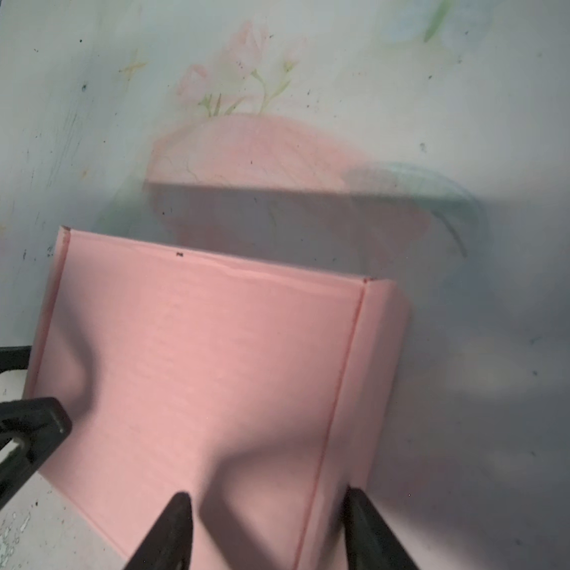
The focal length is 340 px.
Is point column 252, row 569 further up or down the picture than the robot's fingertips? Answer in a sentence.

Point column 252, row 569 is further down in the picture.

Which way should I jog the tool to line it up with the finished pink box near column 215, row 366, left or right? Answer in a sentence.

Relative to the gripper, the finished pink box is on the left.

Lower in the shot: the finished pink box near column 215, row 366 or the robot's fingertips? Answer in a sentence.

In the shot, the robot's fingertips appear lower than the finished pink box near column 215, row 366.

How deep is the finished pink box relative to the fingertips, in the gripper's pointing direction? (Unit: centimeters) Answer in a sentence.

Counting only the direction the gripper points, the finished pink box is ahead of the jaw tips by 2.5 centimetres.

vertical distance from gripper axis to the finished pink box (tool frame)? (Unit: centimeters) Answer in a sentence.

In the wrist view, the vertical jog that puts the tool tip in line with the finished pink box is 2.7 centimetres up.

